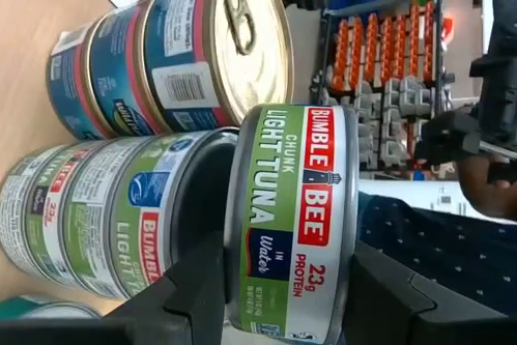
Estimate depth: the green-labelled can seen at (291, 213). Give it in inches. About 3.4in
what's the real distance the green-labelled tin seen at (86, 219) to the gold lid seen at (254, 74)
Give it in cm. About 10.1cm
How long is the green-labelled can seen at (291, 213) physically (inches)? About 2.7in
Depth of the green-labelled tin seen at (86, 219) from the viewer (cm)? About 13.4cm
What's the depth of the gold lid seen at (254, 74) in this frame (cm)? About 16.4cm
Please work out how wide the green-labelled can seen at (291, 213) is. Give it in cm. About 3.4cm
